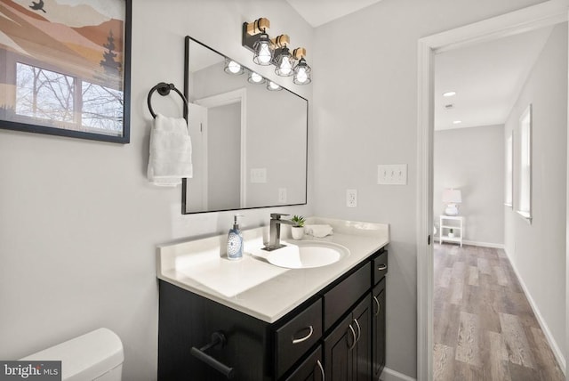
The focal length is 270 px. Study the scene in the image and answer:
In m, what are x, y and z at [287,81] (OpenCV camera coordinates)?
(0.02, -0.73, 1.80)

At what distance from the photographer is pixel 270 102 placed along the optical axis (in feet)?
5.48

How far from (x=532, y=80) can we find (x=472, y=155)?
121 inches

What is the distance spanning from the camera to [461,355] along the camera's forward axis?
6.40 ft

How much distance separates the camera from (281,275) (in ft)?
3.39

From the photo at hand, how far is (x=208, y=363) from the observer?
32.6 inches

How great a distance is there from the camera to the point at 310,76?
2002mm

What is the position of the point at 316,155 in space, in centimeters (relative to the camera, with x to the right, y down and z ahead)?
(24, -26, 201)

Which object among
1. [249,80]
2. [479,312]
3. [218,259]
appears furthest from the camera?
[479,312]

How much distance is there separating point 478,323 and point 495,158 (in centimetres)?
411

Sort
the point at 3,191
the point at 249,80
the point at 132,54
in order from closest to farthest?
the point at 3,191, the point at 132,54, the point at 249,80

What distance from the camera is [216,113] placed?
1.32 meters

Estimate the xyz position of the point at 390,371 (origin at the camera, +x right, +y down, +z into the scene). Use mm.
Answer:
(662, 1127, 1674)

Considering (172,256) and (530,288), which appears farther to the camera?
(530,288)

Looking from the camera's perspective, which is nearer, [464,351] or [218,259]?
[218,259]

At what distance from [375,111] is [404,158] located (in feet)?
1.17

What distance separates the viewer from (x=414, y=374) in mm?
1603

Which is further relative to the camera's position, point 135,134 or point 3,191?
point 135,134

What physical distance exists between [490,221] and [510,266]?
4.95 ft

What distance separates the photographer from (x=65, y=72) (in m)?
0.81

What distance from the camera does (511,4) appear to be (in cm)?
136

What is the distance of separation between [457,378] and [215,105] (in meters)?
2.21

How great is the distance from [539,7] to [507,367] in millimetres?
2169
